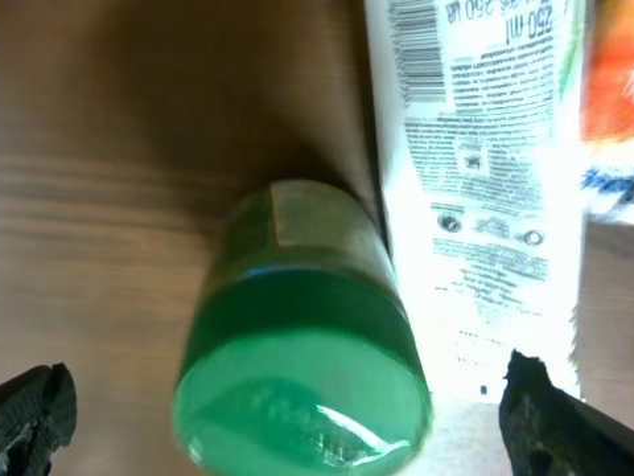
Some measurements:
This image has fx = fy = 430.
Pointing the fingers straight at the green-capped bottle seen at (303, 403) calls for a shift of 7 millimeters right and 3 millimeters down.
